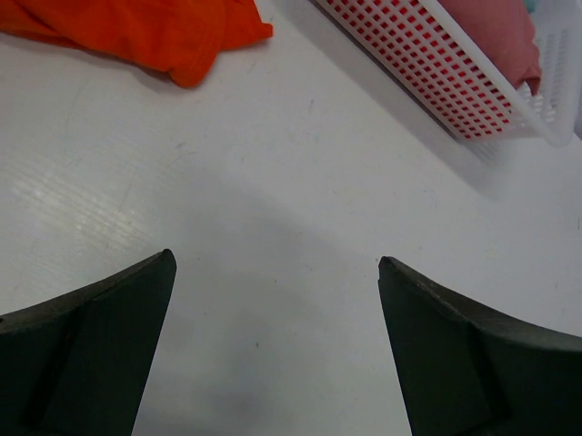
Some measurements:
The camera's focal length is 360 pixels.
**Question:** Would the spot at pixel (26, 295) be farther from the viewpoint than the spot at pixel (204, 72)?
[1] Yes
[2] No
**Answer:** 2

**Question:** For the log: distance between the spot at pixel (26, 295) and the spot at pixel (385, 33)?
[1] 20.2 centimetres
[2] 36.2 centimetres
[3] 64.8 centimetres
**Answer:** 2

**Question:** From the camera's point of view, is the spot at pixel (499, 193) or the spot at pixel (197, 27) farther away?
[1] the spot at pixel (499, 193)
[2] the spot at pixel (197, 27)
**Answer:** 1

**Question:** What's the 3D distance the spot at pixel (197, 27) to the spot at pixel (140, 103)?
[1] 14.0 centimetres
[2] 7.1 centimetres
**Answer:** 2

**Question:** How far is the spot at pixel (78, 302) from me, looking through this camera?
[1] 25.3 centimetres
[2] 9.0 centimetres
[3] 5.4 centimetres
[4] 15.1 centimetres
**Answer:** 2

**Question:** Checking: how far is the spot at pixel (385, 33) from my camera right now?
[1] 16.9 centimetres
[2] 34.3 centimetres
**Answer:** 2

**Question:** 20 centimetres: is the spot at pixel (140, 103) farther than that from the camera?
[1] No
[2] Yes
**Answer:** 2

